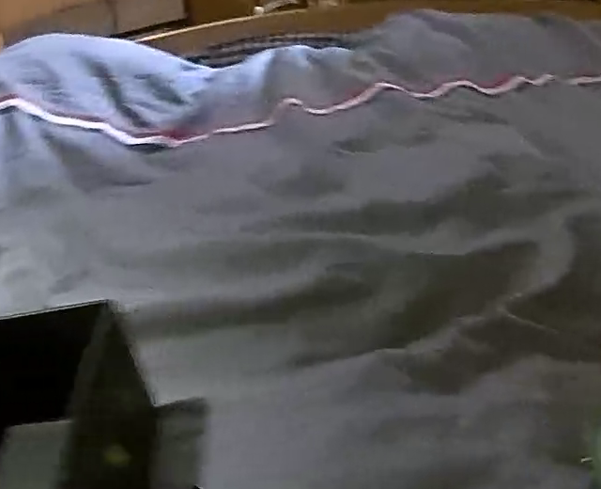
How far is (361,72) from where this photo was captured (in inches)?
21.45

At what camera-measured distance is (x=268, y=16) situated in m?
0.79

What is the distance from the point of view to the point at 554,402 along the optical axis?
23.4 cm

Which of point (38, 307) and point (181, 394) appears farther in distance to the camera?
point (38, 307)

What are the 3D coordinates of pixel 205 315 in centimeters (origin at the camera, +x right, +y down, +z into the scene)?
(-4.9, 3.5, 29.3)

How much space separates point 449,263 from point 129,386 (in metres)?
0.17

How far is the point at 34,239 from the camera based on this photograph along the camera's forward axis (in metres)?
0.35

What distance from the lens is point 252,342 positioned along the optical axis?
285mm

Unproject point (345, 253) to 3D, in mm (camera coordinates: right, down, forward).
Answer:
(24, 5, 310)

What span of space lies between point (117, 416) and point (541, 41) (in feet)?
1.93

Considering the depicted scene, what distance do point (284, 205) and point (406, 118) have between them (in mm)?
146

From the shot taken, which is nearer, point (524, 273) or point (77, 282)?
point (524, 273)

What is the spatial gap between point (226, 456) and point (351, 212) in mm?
169

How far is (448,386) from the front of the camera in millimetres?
249

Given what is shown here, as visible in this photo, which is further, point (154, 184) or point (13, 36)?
point (13, 36)

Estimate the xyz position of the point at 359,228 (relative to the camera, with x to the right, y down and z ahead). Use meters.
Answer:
(0.034, -0.010, 0.340)

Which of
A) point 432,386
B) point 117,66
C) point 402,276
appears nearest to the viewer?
point 432,386

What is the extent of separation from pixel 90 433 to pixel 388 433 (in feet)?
0.40

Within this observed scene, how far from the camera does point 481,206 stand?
1.114ft

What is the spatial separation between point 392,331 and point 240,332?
7.6 centimetres

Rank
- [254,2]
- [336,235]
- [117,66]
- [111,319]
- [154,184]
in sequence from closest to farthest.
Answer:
[111,319], [336,235], [154,184], [117,66], [254,2]

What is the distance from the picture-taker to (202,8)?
1630 millimetres

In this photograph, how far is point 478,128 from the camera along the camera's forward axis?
0.44 metres
